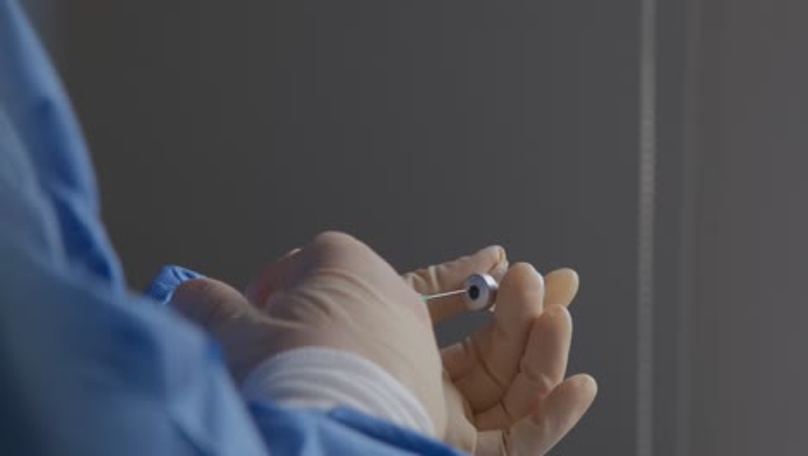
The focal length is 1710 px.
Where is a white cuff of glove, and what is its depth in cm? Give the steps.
Location: (335, 386)
Edges: (254, 368), (429, 415)
Size in pixels = √((429 − 254)² + (415 − 368)²) = 181 px
Physical size ≈ 8.0 cm
Depth = focal length × physical size ÷ size in pixels = 1710 × 8.0 ÷ 181 = 75.6 cm
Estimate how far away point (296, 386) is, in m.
0.742
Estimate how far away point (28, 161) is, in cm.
65.1
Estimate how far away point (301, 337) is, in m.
0.771
